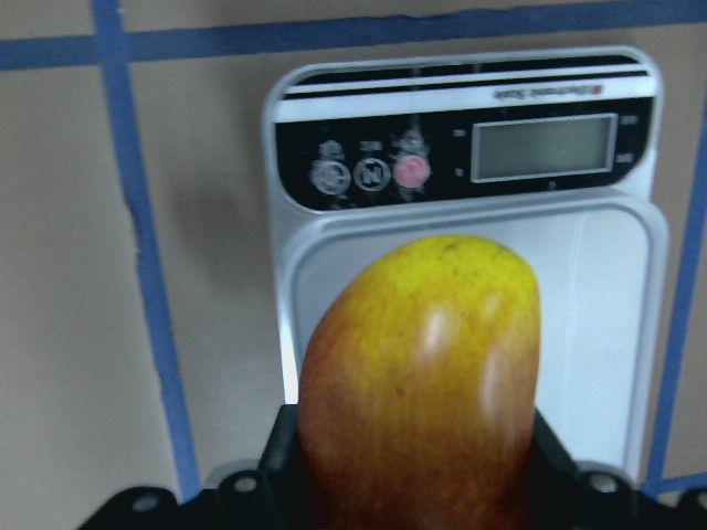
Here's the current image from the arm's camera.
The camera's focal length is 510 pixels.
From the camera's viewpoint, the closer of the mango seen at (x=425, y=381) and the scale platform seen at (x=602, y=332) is the mango.
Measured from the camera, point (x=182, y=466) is twenty-four centimetres away.
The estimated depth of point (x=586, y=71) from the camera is nineteen centimetres.
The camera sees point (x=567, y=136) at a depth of twenty centimetres.
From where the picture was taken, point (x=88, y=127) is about nineteen centimetres away.
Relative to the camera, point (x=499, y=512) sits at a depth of ten centimetres.
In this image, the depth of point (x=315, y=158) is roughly nineteen centimetres.
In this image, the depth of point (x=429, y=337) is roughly twelve centimetres.
